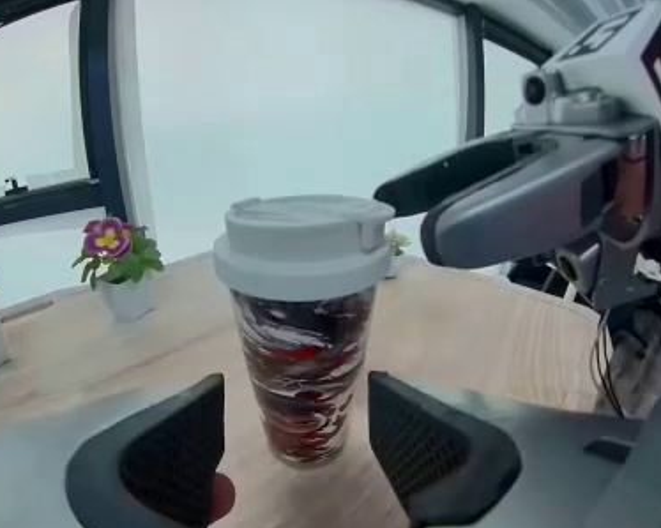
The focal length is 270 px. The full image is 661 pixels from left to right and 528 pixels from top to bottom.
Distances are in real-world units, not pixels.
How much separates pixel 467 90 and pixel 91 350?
1.739 meters

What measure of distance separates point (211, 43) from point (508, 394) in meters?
1.225

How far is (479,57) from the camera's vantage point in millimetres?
1115

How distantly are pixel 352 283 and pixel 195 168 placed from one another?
101.2cm

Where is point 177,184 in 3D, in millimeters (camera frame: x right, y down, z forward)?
(-581, -306, 891)

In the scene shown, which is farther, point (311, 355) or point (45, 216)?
point (45, 216)

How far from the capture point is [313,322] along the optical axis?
11.6 centimetres

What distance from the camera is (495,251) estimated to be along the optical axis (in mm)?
92

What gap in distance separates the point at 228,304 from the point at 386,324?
239 mm

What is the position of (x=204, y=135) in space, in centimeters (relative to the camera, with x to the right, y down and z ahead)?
(-46.2, -48.4, 85.7)

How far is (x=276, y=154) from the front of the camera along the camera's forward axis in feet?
3.244

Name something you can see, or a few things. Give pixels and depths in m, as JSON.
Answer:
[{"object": "white lid", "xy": [306, 242], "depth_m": 0.098}, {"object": "cup", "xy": [303, 392], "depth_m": 0.137}]

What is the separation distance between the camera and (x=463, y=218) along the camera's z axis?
91 mm

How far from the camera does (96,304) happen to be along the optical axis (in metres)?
0.361

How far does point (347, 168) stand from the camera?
1.130 metres

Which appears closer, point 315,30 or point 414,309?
point 414,309

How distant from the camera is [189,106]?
0.798 m

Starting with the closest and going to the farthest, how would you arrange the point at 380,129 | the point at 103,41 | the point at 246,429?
1. the point at 246,429
2. the point at 103,41
3. the point at 380,129
